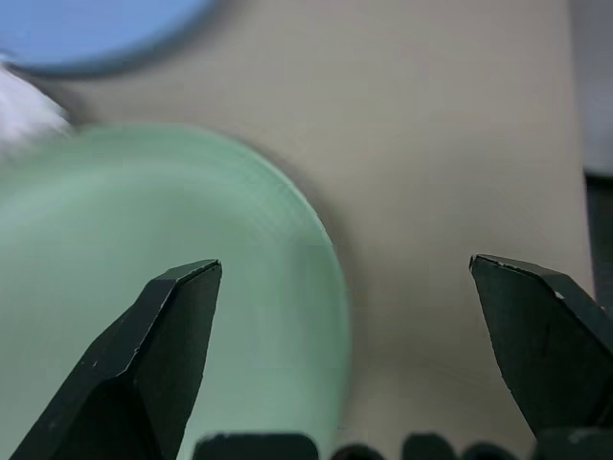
Q1. Tell me the distance from the camera to the point at (181, 319). Give it in cm.
A1. Roughly 7.7 cm.

Q2. At what distance from the camera does the point at (522, 264) appear, in cm?
A2. Roughly 8.7 cm.

Q3. The point at (61, 137) is how far from the camera, in cm?
A3. Roughly 18.6 cm.

Q4. For this image, is the camera closer to the point at (353, 141) or not, when compared with the point at (291, 324)?
A4. Nope.

